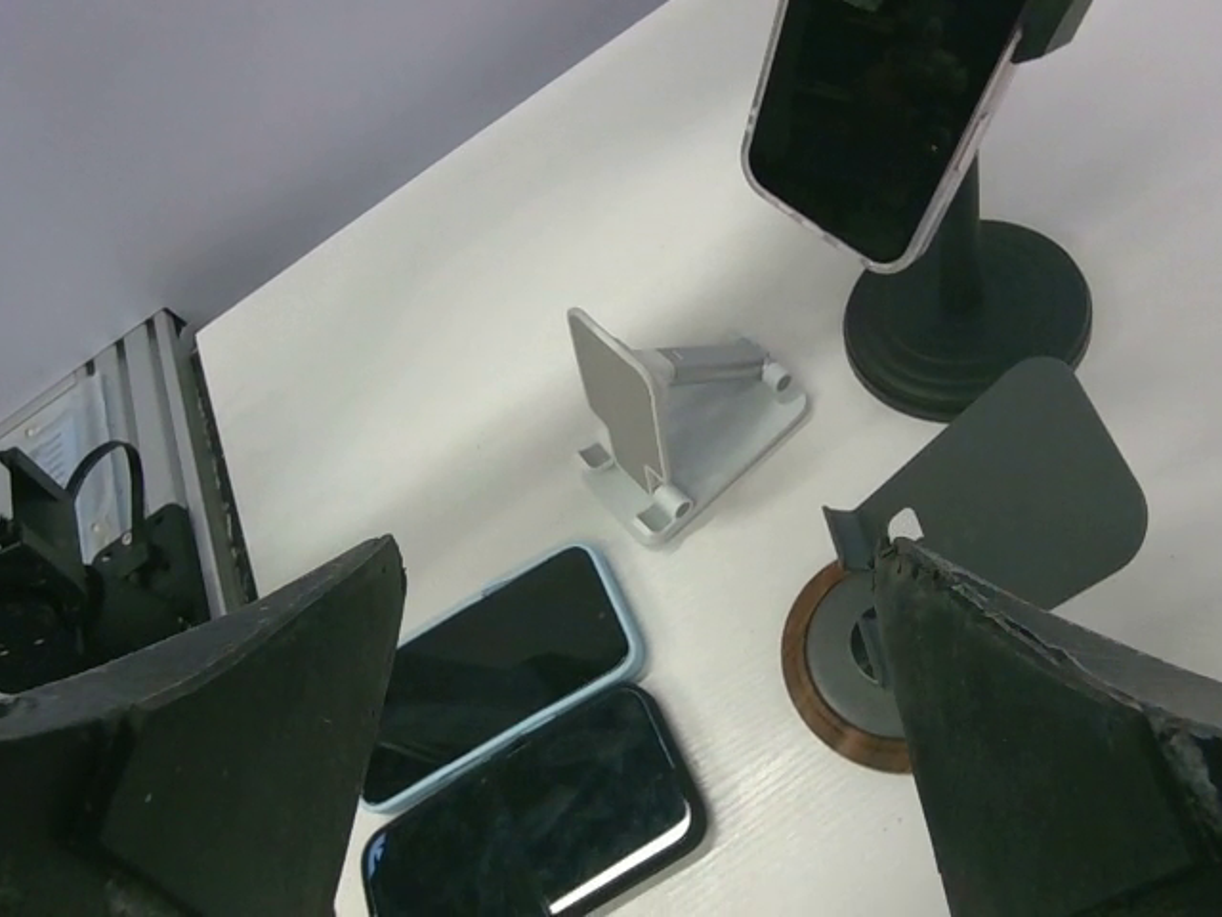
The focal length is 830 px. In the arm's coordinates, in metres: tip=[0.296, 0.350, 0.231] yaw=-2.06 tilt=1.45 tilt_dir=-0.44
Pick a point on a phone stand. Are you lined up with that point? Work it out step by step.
Phone stand: at (697, 405)
Where the gripper would land if lowered straight down: (817, 780)
Error right in the image ≈ -0.040 m
Error up in the image ≈ 0.182 m
Image right, in the arm's axes = (cos(yaw), sin(yaw)) = (cos(-2.06), sin(-2.06)) = (-0.470, -0.883)
Image up, in the arm's axes = (-sin(yaw), cos(yaw)) = (0.883, -0.470)
Move = error right * image right + error up * image up = -0.040 * (-0.470, -0.883) + 0.182 * (0.883, -0.470) = (0.180, -0.050) m
Goal = tip + move = (0.296, 0.350) + (0.180, -0.050) = (0.476, 0.300) m
Length of the move = sqrt(0.180^2 + (-0.050)^2) = 0.187 m
Lined up (within 0.02 m)? 0.187 >= 0.02, so no
